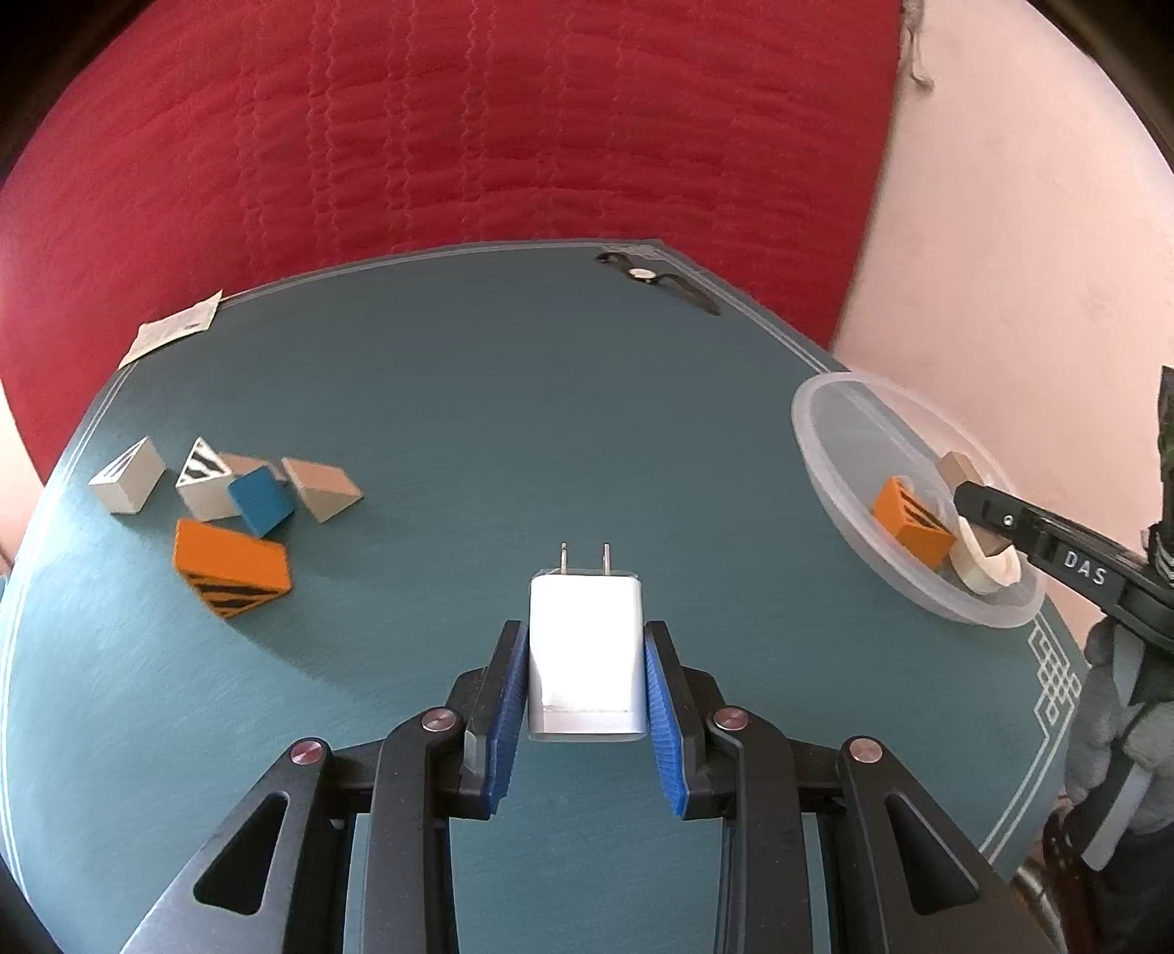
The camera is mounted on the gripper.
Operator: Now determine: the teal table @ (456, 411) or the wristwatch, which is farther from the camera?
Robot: the wristwatch
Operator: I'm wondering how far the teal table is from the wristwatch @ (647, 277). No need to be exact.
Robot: 307 millimeters
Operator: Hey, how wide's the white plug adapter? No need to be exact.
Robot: 29 millimeters
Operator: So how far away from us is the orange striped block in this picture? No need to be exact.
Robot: 203 millimeters
